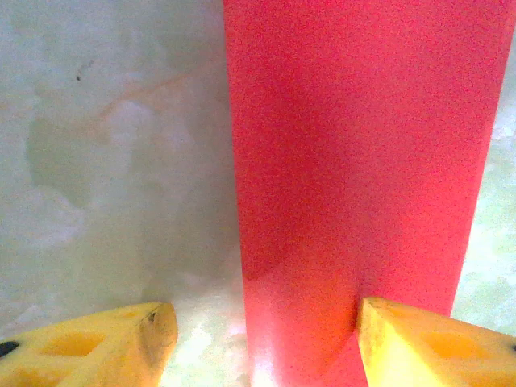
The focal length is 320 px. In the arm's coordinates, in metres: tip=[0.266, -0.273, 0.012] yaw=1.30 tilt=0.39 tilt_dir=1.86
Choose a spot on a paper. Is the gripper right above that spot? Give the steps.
Paper: at (355, 161)
Spot straight below the gripper: (261, 292)
Error right in the image ~ 0.024 m
Error up in the image ~ 0.040 m
Image right, in the arm's axes = (cos(yaw), sin(yaw)) = (cos(1.30), sin(1.30)) = (0.267, 0.964)
Image up, in the arm's axes = (-sin(yaw), cos(yaw)) = (-0.964, 0.267)
Move = error right * image right + error up * image up = 0.024 * (0.267, 0.964) + 0.040 * (-0.964, 0.267) = (-0.032, 0.034) m
Target = tip + move = (0.266, -0.273) + (-0.032, 0.034) = (0.234, -0.239) m
Distance to move = sqrt((-0.032)**2 + 0.034**2) = 0.047 m
Lined up (within 0.02 m)? 0.047 >= 0.02, so no
